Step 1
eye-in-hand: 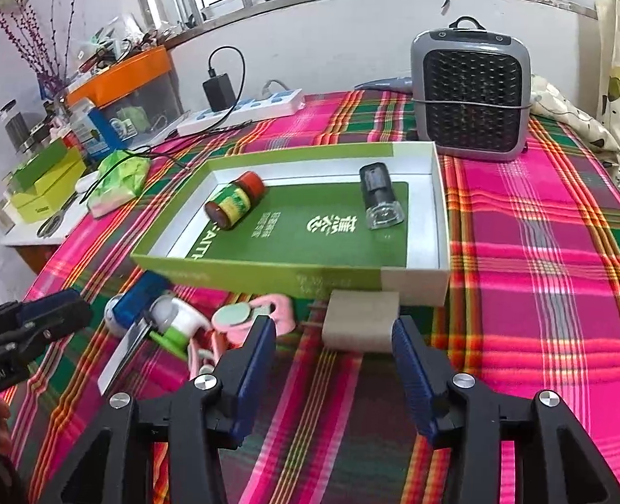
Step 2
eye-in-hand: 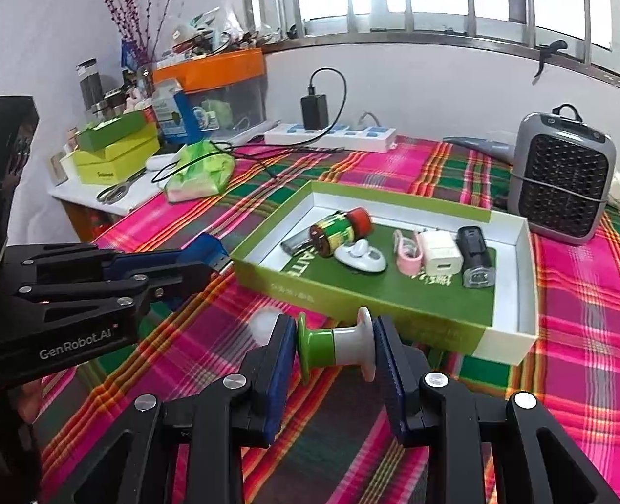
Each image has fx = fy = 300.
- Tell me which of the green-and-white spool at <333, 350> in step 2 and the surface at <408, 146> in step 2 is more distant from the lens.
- the surface at <408, 146> in step 2
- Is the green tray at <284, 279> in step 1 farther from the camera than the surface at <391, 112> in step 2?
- nope
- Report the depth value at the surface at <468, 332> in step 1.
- 15.1 centimetres
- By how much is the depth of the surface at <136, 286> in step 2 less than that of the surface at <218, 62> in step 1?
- 49.6 centimetres
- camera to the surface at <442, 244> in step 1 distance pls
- 17.4 centimetres
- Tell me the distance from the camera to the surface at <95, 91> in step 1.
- 49.8 centimetres
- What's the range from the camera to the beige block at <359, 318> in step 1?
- 15.6 centimetres
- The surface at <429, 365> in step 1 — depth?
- 8.3 centimetres
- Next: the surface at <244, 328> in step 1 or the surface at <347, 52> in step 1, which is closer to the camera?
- the surface at <244, 328> in step 1
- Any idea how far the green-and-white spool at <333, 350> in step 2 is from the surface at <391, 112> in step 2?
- 66.6 centimetres
